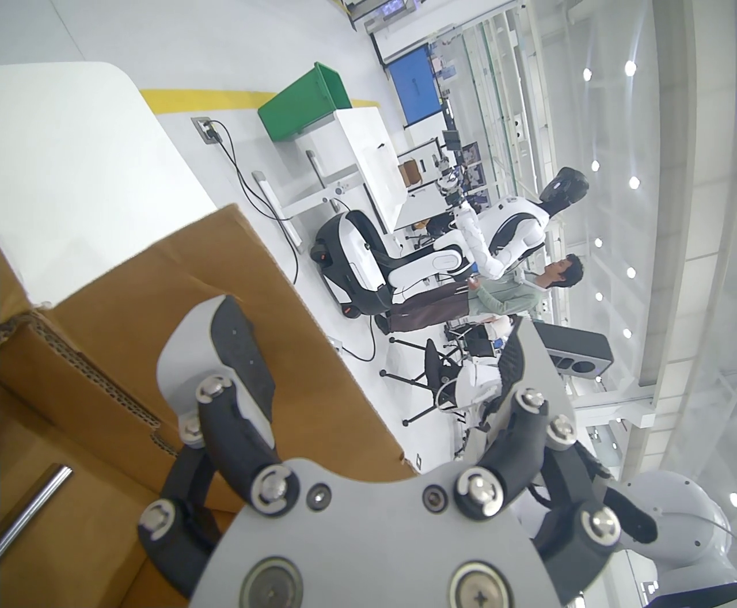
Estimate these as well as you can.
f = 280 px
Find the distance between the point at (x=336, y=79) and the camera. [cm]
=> Approximately 161.5 centimetres
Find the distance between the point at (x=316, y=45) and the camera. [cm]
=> Approximately 264.4 centimetres
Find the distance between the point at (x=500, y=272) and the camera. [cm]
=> Approximately 144.9 centimetres
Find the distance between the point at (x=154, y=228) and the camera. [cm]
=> Approximately 32.5 centimetres
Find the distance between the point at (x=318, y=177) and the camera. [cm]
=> Approximately 206.3 centimetres
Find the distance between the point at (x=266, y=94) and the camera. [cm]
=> Approximately 173.0 centimetres
